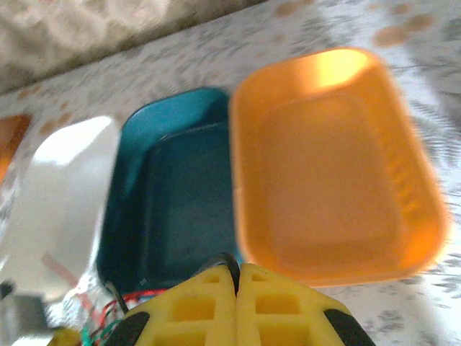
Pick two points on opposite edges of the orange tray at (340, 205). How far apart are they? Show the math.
Actual span ~ 16.5 cm
Opposite edges: (233, 180), (424, 156)
Span in pixels = sqrt((424 - 233)**2 + (180 - 156)**2) = 193 px
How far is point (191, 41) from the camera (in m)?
0.518
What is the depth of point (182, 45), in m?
0.521
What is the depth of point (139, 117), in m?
0.378
